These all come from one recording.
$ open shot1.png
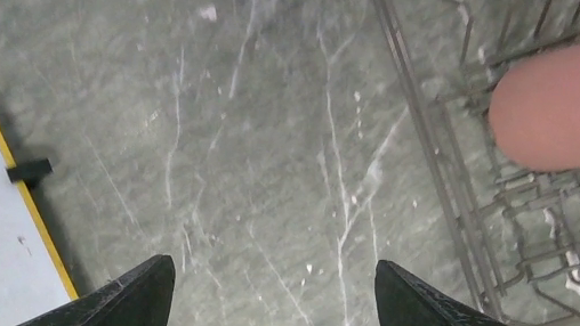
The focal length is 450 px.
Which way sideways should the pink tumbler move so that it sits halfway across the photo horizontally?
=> left
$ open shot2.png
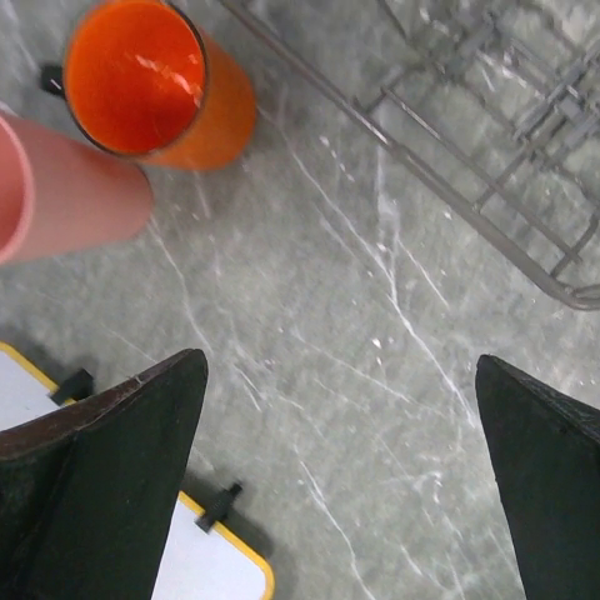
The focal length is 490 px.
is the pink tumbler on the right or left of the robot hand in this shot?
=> left
